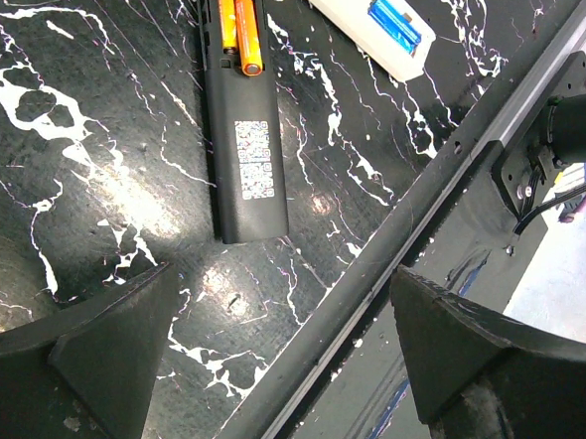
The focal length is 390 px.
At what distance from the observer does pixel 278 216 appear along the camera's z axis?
212 millimetres

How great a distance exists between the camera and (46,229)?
0.550ft

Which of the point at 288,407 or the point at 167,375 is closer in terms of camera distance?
the point at 167,375

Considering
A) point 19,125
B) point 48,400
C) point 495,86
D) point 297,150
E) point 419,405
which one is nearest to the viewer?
point 48,400

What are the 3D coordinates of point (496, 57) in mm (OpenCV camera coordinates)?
(178, -143, 342)

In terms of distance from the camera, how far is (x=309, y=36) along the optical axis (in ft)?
0.780

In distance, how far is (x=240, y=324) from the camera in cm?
21.9

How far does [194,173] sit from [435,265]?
0.662 feet

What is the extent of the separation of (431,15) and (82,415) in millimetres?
329

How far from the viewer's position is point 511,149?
1.124ft

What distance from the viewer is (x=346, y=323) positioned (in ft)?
0.912

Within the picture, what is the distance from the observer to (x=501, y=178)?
334 mm

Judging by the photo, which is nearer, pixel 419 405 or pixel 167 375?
pixel 419 405

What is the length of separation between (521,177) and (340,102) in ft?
0.669

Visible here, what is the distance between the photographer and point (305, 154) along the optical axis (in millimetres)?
239

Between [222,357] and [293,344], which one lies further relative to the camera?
[293,344]

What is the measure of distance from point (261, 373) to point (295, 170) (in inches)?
4.84

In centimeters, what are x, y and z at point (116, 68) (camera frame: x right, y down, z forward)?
(-8.3, -7.2, 18.1)

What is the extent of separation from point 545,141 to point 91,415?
40.8 centimetres

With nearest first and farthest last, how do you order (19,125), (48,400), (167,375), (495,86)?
(48,400)
(19,125)
(167,375)
(495,86)

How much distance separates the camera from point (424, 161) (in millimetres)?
296

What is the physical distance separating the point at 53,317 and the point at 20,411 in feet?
0.104

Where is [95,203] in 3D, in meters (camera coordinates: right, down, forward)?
(-0.092, -0.008, 0.178)
